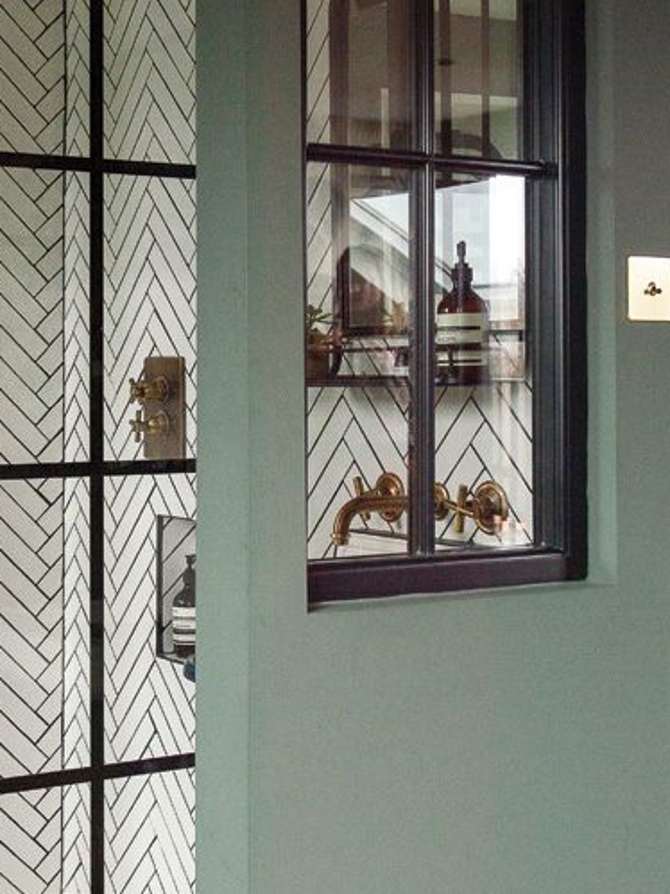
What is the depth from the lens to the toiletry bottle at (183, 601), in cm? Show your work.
Edge pixels: (187, 557), (186, 658)
Physical size parallel to the image plane ~ 20.9 cm
Size in pixels = sqrt((187 - 186)**2 + (658 - 557)**2) = 101 px
Focal length ~ 1570 px
Depth = focal length * physical size / size in pixels = 1570 * 20.9 / 101 = 324.9 cm
